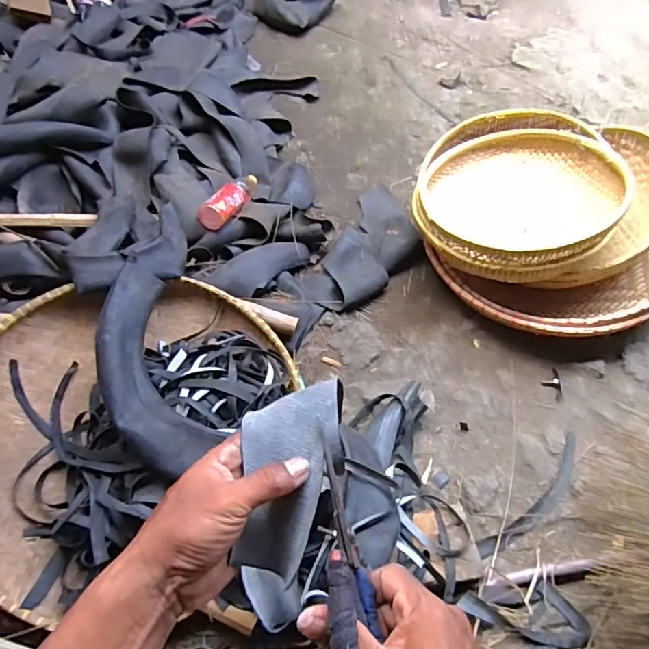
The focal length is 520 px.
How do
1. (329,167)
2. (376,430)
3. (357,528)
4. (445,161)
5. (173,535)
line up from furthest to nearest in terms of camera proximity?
(329,167) > (445,161) > (376,430) > (357,528) > (173,535)

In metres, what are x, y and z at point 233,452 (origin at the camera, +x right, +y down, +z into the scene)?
(-0.069, 0.097, 0.392)

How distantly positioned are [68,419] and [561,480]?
0.826 m

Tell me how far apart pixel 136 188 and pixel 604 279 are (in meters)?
0.958

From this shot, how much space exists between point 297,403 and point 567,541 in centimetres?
64.1

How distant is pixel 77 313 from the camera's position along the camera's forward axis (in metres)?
0.884

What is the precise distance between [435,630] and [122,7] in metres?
1.565

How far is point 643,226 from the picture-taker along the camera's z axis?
3.221 ft

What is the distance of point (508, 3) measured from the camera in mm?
1537

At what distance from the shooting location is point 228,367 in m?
0.804

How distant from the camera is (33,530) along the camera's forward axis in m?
0.759

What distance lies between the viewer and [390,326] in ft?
3.461

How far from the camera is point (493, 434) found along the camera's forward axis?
916 mm

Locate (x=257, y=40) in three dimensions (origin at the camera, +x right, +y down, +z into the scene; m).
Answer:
(-0.183, -0.776, 1.413)

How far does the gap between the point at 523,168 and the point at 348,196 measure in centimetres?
38.6

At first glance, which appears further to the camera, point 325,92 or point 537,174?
point 325,92

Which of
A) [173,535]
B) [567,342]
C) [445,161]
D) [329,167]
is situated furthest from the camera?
[329,167]

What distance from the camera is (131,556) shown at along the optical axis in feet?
1.085

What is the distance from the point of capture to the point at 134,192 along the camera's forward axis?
106.8 cm

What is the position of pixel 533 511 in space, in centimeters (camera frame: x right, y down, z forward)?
(34.6, 30.9, 85.1)

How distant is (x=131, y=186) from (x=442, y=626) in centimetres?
101.5

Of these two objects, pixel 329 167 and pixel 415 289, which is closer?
pixel 415 289

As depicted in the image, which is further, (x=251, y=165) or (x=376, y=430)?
(x=251, y=165)
